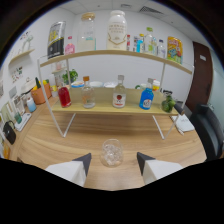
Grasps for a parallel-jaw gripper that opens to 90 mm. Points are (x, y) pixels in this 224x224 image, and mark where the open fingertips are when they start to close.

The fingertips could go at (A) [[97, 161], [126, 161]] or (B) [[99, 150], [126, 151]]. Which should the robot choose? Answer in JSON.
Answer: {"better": "B", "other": "slips"}

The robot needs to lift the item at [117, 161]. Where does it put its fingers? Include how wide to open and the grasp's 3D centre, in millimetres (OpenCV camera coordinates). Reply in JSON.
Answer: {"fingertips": [[98, 152], [126, 153]], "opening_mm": 89, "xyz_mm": [1, 134, 262]}

